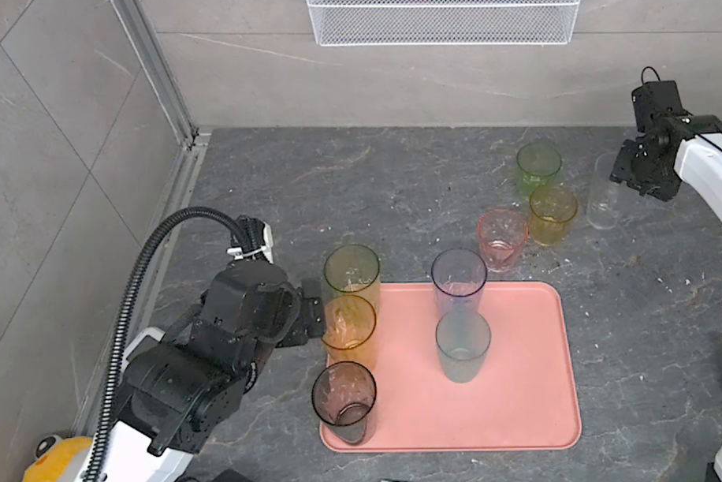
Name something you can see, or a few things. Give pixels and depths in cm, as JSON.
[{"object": "pink glass", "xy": [501, 238], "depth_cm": 104.4}, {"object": "clear glass", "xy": [604, 204], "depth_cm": 101.7}, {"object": "tall blue glass", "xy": [452, 269], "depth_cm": 85.3}, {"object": "pink tray", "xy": [526, 395], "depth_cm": 90.2}, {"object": "tall green glass", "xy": [344, 267], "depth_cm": 87.5}, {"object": "tall dark grey glass", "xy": [344, 401], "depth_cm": 83.4}]
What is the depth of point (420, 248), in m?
1.04
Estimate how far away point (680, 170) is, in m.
0.71
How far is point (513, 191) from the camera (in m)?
1.13
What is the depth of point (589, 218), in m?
1.07
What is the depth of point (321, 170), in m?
1.17
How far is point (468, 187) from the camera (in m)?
1.14
